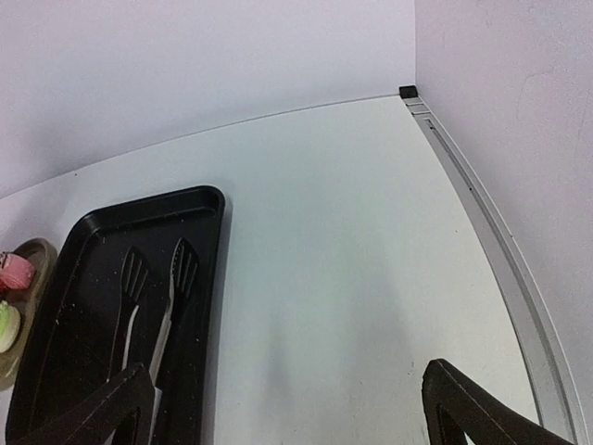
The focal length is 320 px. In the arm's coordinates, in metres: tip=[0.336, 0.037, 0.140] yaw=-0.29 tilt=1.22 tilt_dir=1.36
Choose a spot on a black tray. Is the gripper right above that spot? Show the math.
Black tray: pixel (65, 366)
Going straight down, the gripper lands at: (328, 428)
Offset right in the image ≈ -0.277 m
Offset up in the image ≈ 0.044 m
Image right, in the arm's axes = (cos(yaw), sin(yaw)) = (cos(-0.29), sin(-0.29)) = (0.958, -0.286)
Image up, in the arm's axes = (-sin(yaw), cos(yaw)) = (0.286, 0.958)
Move = offset right × image right + offset up × image up = -0.277 × (0.958, -0.286) + 0.044 × (0.286, 0.958) = (-0.253, 0.121) m
Target = tip + move = (0.336, 0.037) + (-0.253, 0.121) = (0.083, 0.158) m
Distance to move = √((-0.253)² + 0.121²) = 0.280 m
Lined up (within 0.02 m)? 0.280 ≥ 0.02, so no
